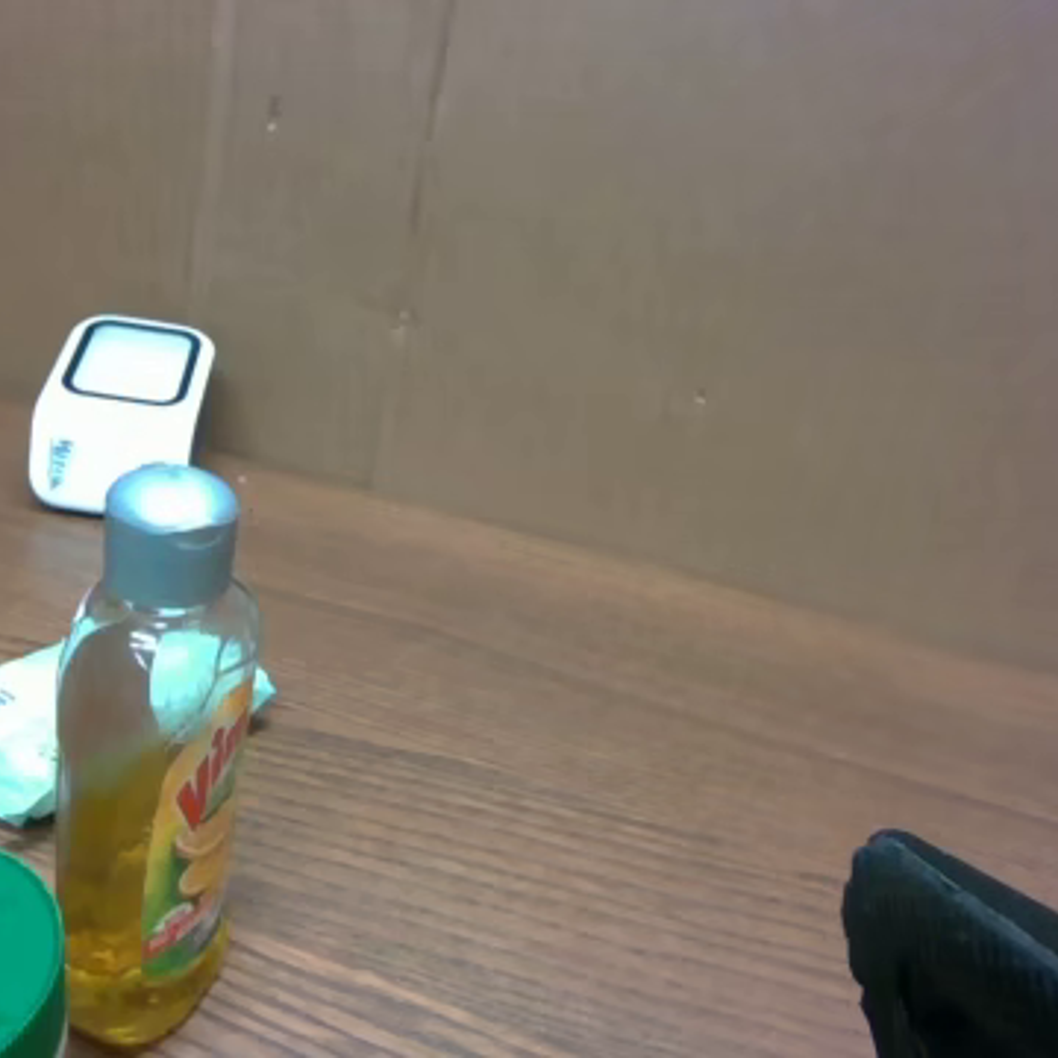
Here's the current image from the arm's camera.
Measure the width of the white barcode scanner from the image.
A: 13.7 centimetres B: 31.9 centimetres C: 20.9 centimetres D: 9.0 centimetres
D: 9.0 centimetres
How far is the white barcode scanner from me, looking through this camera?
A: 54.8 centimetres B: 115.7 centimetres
A: 54.8 centimetres
